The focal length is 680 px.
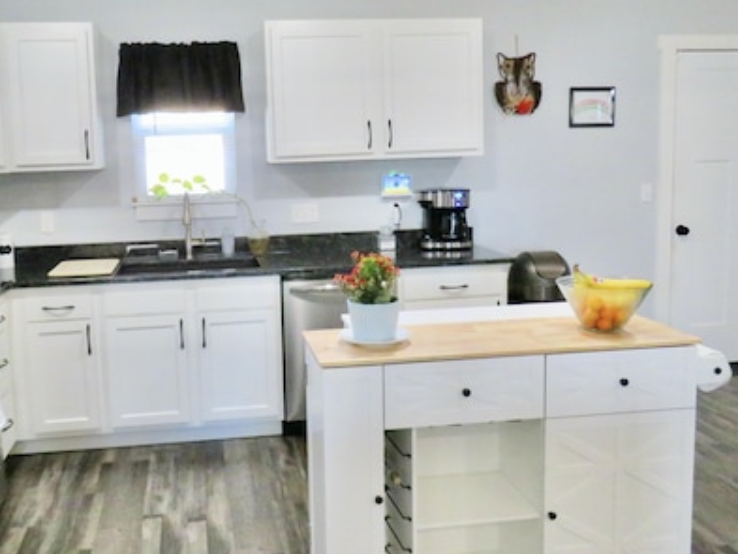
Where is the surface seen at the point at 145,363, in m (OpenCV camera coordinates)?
(-1.14, 0.44, 3.37)

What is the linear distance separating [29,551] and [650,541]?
221 cm

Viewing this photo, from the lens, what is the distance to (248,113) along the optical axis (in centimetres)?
384

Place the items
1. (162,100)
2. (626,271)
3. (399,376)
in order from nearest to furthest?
(399,376) < (162,100) < (626,271)

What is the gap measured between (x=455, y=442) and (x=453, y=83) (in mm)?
2194

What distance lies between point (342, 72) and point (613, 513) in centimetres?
248

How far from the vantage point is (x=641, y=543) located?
2239 mm

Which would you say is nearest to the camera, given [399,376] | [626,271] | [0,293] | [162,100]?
[399,376]

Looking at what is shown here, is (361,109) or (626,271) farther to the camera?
(626,271)

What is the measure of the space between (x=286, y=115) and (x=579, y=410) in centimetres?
223

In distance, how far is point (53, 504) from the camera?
2.92 m

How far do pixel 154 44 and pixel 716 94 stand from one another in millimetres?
3490

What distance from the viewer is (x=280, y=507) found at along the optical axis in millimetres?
2956

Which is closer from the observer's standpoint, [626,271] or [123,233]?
[123,233]

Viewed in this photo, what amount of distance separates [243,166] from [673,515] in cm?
272

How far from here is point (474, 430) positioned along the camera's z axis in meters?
2.31

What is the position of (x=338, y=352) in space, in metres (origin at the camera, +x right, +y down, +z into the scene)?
(-0.09, 0.22, 2.03)

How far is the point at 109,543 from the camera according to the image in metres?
2.65

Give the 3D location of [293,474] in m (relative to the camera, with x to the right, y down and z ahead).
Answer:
(-0.36, 0.93, 3.26)

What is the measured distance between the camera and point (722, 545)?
275 centimetres

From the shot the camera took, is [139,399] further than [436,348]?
Yes

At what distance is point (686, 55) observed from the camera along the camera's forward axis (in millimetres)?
4382

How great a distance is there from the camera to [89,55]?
10.9 feet
